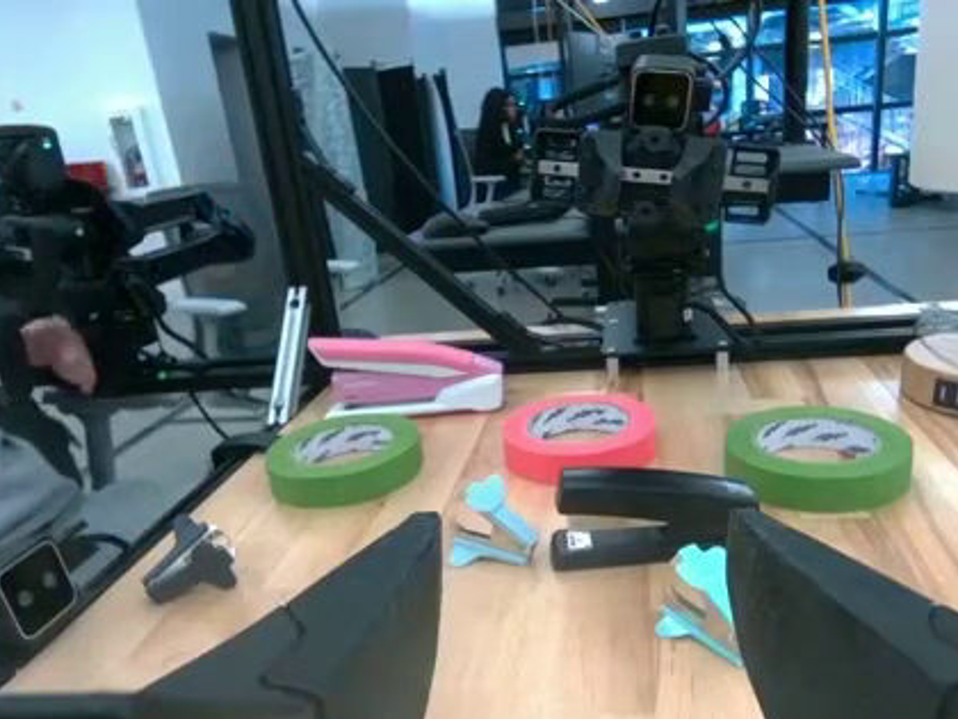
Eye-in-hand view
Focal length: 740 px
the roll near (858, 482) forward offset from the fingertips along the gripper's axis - 12.3 in
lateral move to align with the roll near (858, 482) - 7.7 in to the right
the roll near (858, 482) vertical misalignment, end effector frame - 5.6 in down
